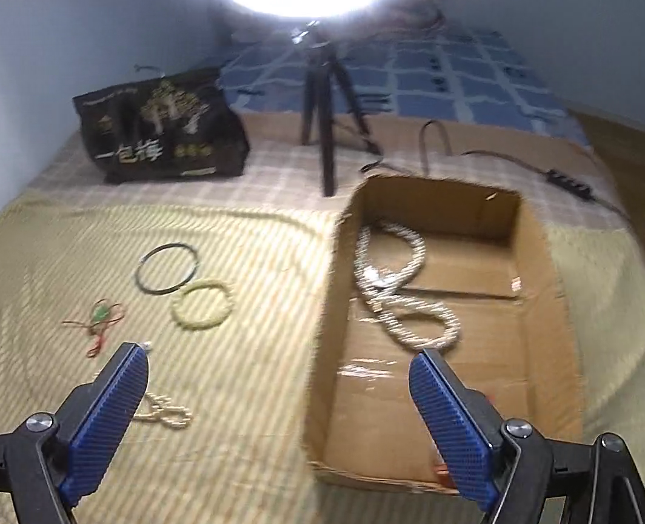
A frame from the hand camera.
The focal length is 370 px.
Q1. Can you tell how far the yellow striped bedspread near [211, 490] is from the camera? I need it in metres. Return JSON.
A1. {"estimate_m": 0.218}

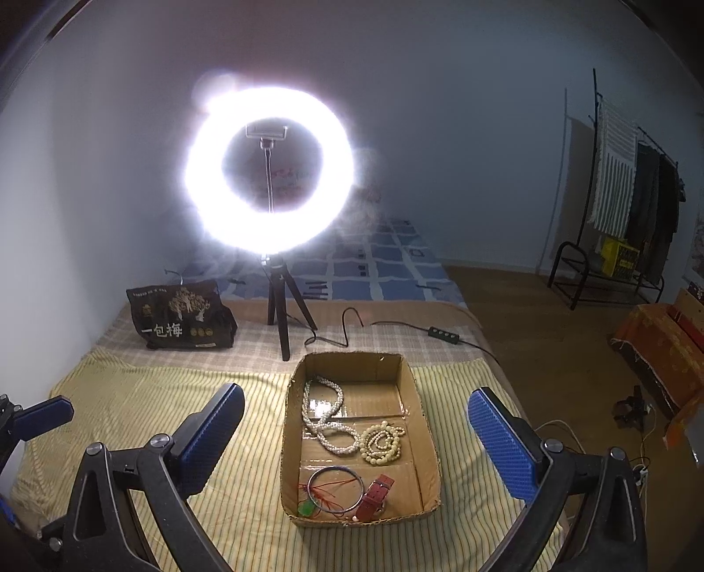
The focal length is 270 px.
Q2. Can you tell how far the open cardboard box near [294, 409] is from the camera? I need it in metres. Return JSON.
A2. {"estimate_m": 0.356}

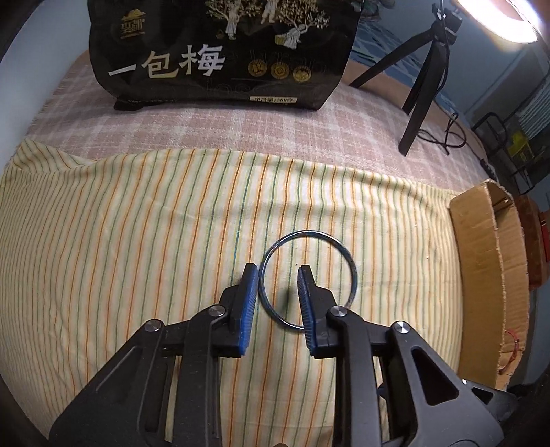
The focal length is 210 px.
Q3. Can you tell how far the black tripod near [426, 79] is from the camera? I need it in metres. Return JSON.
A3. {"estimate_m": 0.157}

